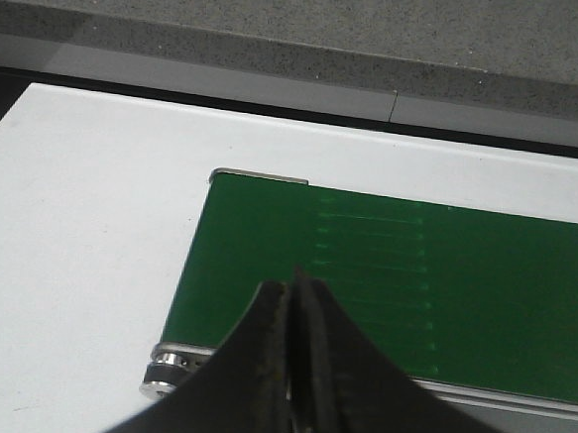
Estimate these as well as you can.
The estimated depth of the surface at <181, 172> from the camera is 19.2 in.
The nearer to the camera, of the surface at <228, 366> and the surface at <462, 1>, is the surface at <228, 366>.
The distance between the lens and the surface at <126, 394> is 13.5 in.
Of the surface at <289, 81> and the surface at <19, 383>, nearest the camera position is the surface at <19, 383>.
